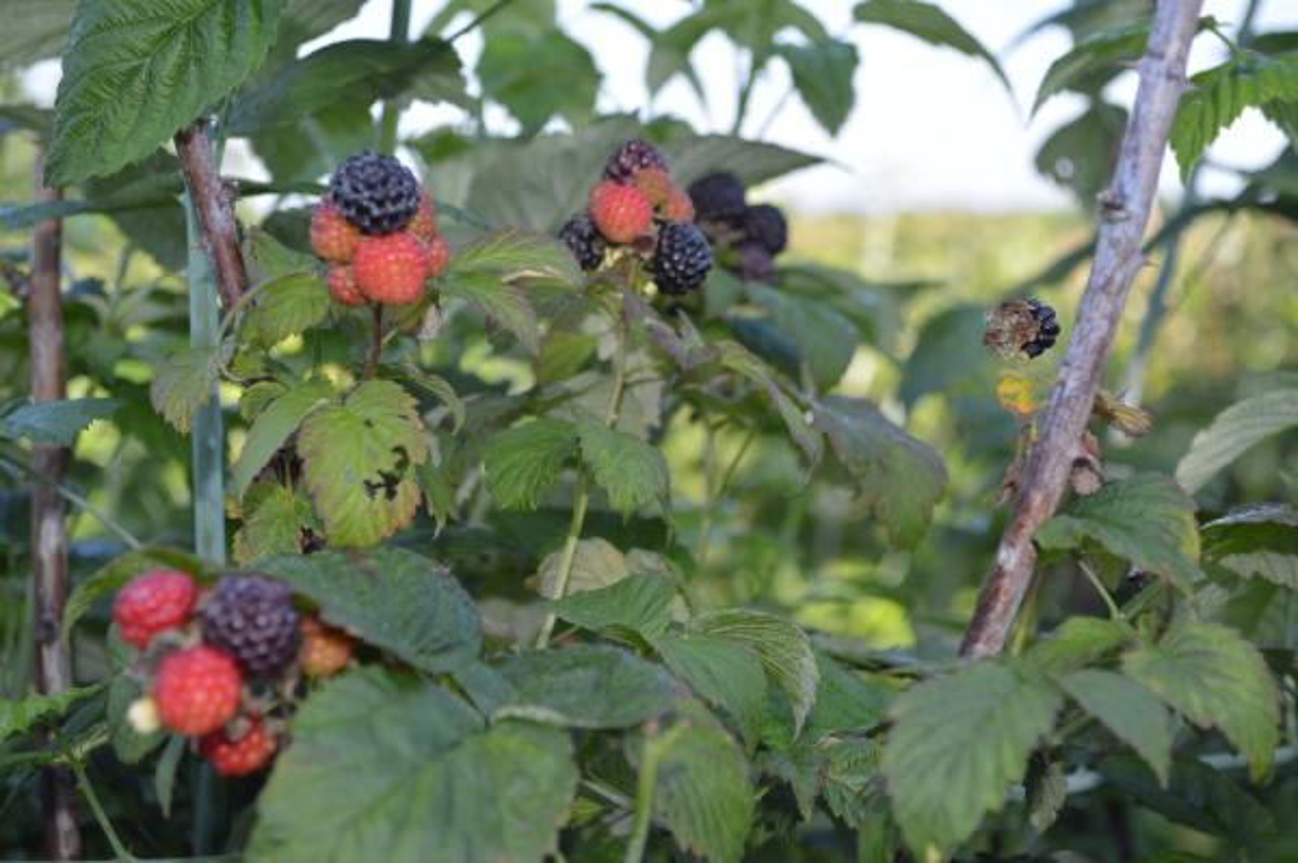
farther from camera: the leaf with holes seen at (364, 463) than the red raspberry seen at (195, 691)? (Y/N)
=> Y
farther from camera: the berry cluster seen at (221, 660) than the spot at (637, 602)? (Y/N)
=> N
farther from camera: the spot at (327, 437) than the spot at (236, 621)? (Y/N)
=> Y
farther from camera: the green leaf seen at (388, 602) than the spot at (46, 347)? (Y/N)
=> N
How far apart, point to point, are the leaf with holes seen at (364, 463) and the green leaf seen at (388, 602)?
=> Roughly 0.034 m
